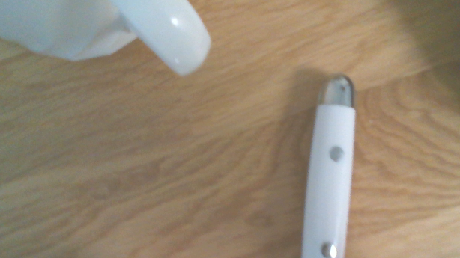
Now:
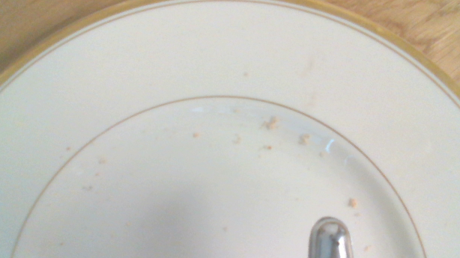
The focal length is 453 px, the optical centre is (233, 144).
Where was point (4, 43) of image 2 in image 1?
out of view
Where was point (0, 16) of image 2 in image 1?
out of view
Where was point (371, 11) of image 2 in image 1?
out of view
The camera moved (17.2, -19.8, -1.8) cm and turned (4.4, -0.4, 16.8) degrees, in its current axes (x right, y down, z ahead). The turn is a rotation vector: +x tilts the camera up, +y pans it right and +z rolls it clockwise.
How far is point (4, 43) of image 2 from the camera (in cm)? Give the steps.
Same point in image 1: out of view, so can't triangulate
Depth ≈ 18.8 cm
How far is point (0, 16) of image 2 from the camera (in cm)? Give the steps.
Same point in image 1: out of view, so can't triangulate
Depth ≈ 18.9 cm
